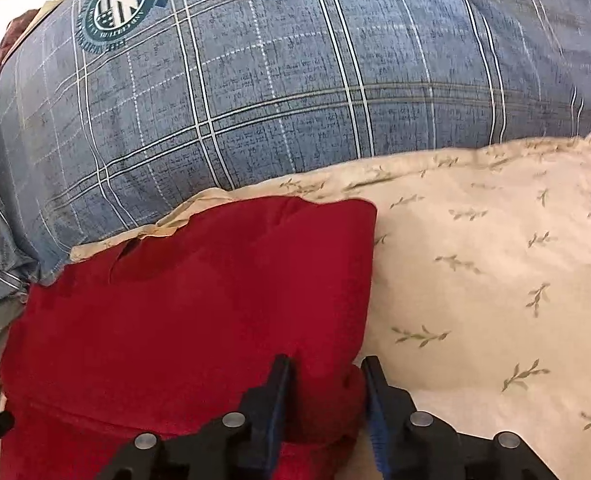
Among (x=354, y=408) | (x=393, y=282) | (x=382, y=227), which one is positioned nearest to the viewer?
(x=354, y=408)

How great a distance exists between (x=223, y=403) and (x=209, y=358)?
25 millimetres

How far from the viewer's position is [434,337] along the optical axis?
0.410 ft

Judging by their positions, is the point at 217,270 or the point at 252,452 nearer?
the point at 252,452

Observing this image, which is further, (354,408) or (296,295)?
(296,295)

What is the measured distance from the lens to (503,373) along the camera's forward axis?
0.320ft

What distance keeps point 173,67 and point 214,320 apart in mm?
290

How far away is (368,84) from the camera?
266 millimetres

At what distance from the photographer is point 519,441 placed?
4.8cm

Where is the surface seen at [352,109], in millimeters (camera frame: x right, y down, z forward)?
(54, -133, 278)

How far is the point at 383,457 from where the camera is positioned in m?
0.060

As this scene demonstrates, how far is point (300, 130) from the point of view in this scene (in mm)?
293

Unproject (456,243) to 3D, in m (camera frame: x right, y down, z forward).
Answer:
(0.098, 0.000, 0.165)

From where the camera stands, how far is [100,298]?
0.208 metres

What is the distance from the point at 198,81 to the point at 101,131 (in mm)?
138

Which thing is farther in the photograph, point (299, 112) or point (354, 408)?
point (299, 112)

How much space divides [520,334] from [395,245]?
9.5cm

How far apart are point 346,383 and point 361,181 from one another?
0.695 feet

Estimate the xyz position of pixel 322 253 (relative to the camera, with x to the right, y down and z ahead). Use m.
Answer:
(0.014, 0.007, 0.158)

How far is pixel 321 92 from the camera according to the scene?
274 millimetres

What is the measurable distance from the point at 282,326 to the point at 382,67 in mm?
266

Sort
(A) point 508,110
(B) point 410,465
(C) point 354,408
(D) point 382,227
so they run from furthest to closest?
1. (A) point 508,110
2. (D) point 382,227
3. (C) point 354,408
4. (B) point 410,465

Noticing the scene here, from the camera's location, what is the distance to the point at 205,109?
0.945 feet
